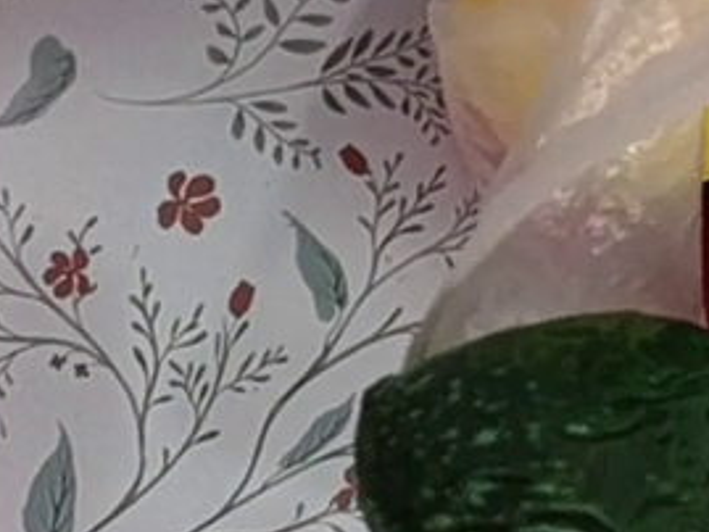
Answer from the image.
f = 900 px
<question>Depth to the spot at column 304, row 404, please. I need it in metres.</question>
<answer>That's 0.247 m.</answer>
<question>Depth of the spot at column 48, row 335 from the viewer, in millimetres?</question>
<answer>The depth is 218 mm.</answer>
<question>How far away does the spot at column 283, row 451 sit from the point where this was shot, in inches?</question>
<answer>Approximately 9.6 in.</answer>
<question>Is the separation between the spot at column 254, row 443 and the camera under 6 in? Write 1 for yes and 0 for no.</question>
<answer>0</answer>
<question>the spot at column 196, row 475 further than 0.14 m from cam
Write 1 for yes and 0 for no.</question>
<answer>1</answer>
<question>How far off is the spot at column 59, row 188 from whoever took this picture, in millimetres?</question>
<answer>I'd say 217 mm.</answer>
